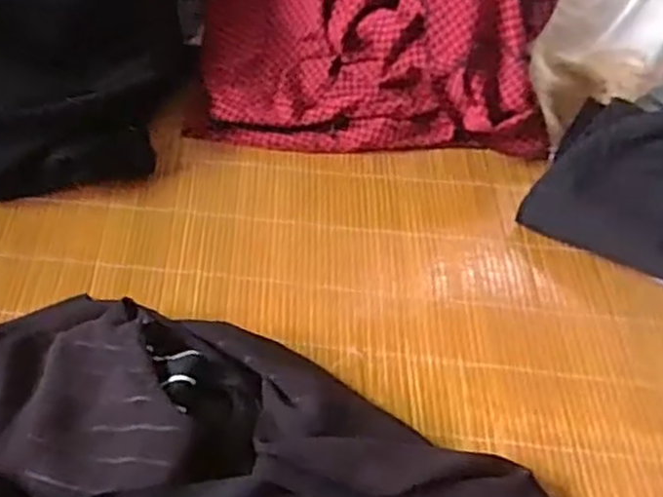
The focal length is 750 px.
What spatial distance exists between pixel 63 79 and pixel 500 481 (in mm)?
461

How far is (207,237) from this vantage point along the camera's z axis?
1.959ft

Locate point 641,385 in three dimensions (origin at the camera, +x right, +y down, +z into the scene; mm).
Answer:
(203, 92, 551)

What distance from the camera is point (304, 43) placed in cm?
69.2

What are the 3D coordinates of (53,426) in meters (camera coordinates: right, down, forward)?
(-0.168, 0.108, 0.434)

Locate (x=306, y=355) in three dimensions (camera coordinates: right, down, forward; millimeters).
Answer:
(-20, 74, 528)

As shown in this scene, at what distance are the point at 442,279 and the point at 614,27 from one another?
0.269 m

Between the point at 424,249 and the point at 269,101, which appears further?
the point at 269,101

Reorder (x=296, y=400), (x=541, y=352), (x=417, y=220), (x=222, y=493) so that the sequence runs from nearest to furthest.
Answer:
1. (x=222, y=493)
2. (x=296, y=400)
3. (x=541, y=352)
4. (x=417, y=220)

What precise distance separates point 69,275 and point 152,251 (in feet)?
0.220

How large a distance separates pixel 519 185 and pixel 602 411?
0.210 meters

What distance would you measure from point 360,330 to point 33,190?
0.971 ft

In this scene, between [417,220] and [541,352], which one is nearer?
[541,352]

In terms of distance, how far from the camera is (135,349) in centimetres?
46.6

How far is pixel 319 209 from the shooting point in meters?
0.634

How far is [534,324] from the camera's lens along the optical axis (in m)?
0.574

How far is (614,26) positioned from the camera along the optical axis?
67.6cm

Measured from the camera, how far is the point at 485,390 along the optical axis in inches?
20.97

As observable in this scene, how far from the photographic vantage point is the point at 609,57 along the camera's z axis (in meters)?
0.674

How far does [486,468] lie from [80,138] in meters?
0.415

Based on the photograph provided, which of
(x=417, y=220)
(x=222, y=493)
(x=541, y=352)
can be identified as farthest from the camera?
(x=417, y=220)

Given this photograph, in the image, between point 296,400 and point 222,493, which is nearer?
point 222,493

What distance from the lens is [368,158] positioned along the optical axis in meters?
0.681
